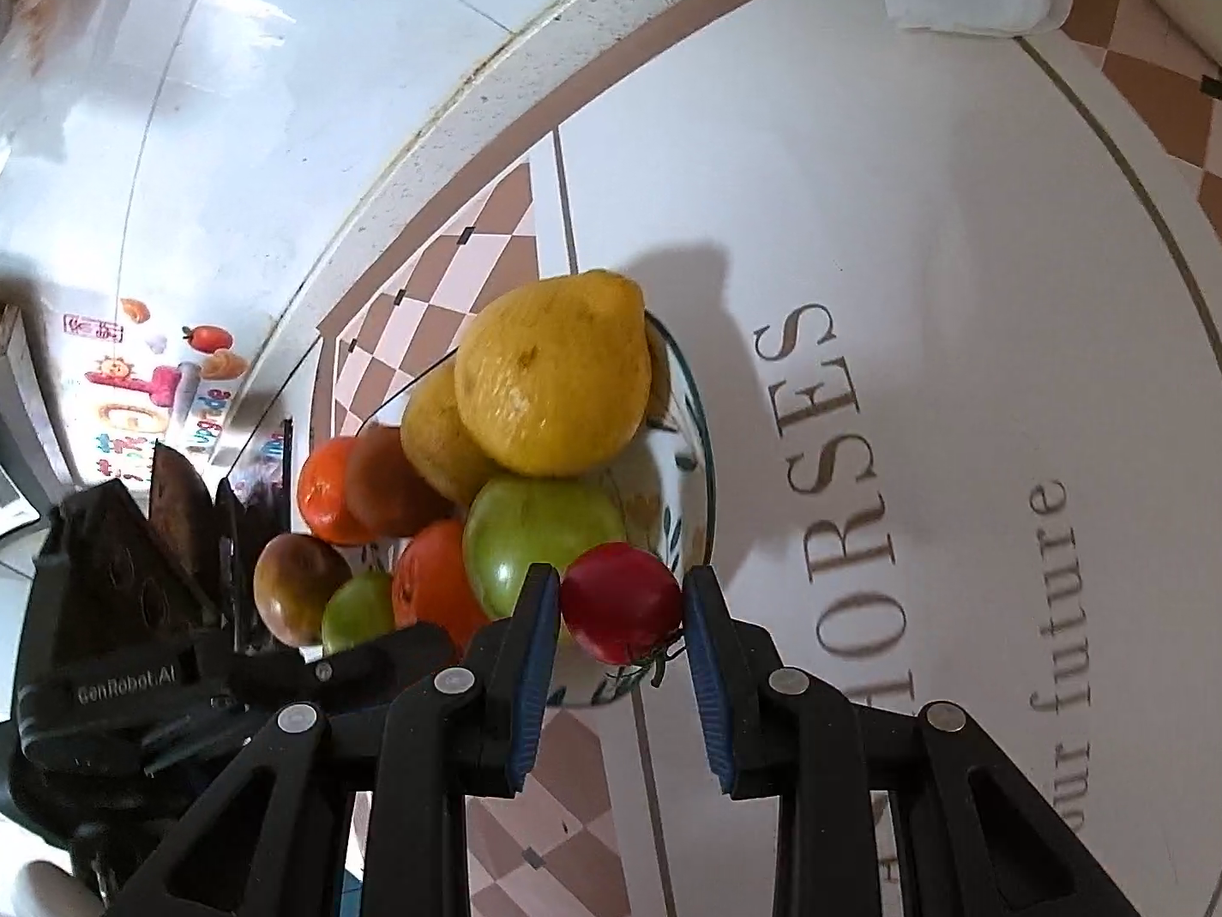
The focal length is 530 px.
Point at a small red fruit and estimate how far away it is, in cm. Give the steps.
Position in the image: (620, 599)
Edge pixels: (583, 555), (659, 652)
Span in pixels = √((659 − 583)² + (652 − 555)²) = 123 px
Actual span ≈ 2.8 cm
Distance = focal length × actual span / span in pixels = 530 × 2.8 / 123 = 12.1 cm
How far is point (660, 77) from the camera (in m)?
0.221
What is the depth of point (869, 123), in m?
0.152
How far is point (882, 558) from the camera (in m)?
0.139
